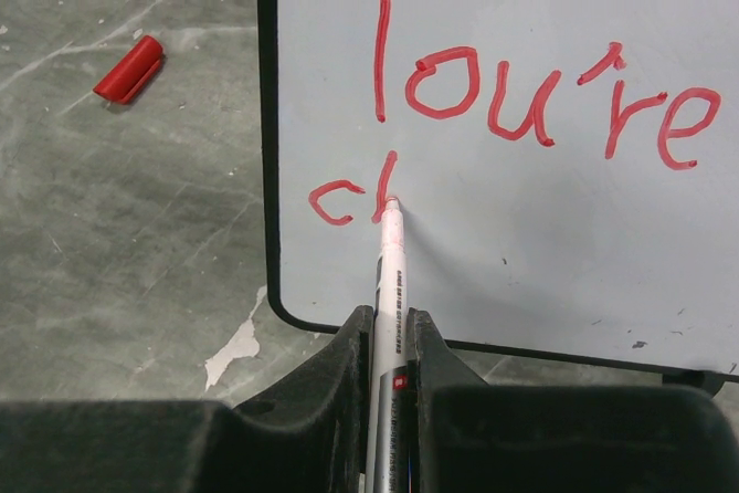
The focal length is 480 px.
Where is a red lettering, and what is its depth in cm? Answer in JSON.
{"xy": [462, 52], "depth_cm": 14.7}
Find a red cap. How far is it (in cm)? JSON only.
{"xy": [130, 74], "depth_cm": 25.3}
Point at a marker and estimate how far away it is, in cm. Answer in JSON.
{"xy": [387, 450], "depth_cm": 10.8}
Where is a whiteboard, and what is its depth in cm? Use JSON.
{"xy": [667, 251], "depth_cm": 19.9}
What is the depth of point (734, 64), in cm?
14.8
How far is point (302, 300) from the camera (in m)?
0.22
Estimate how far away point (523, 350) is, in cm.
24.3
